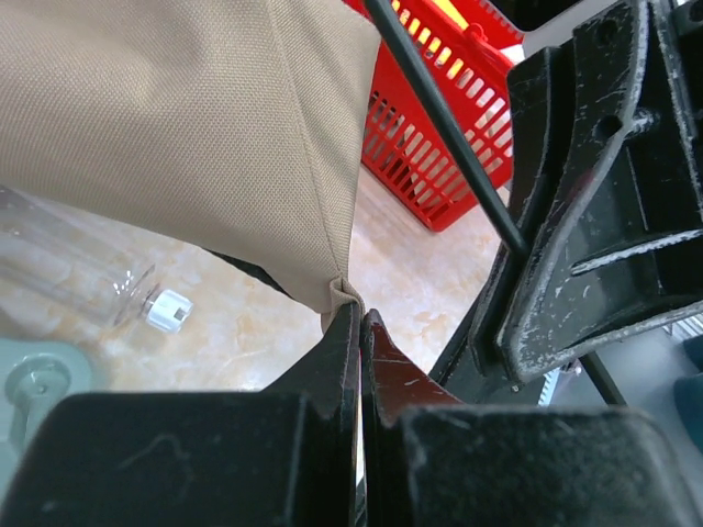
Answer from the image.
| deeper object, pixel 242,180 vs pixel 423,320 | Pixel 423,320 |
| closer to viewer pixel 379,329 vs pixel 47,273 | Pixel 379,329 |
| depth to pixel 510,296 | 126 millimetres |
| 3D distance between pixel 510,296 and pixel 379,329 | 40 millimetres |
